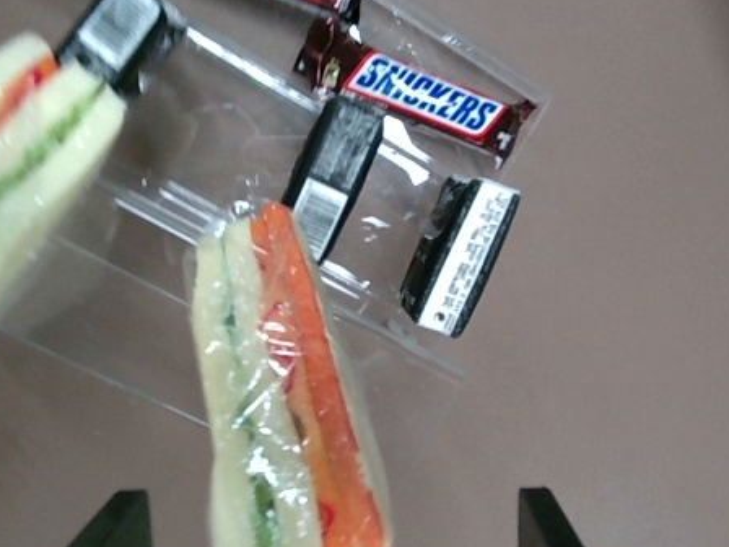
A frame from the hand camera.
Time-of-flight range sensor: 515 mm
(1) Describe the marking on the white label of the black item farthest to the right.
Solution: Black printed characters
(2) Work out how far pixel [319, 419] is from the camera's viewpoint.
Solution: About 21 cm from the camera.
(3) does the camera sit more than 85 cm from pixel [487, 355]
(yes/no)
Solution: no
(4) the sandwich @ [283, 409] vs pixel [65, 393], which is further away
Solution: Farther: pixel [65, 393]
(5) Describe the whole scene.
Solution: Two sandwiches, one of them clearly in clear wrap, lie on a brownish surface along with a Snickers bar and several small black items with white labels. A clear plastic container sits beneath some of them, and two dark gripper fingers show at the bottom edge.
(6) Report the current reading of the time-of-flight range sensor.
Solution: The time-of-flight range sensor reads 515 mm.
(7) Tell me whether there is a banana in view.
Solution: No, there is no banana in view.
